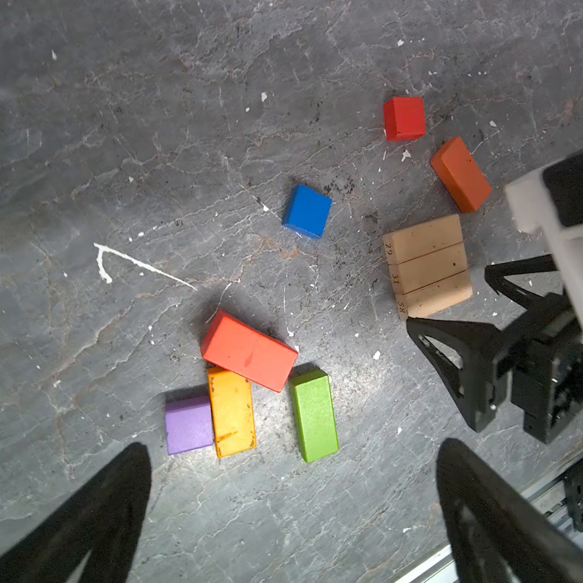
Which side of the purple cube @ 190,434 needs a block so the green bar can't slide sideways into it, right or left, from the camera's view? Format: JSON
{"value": "right"}
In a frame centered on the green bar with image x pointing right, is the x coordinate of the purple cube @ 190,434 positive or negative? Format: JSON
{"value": "negative"}
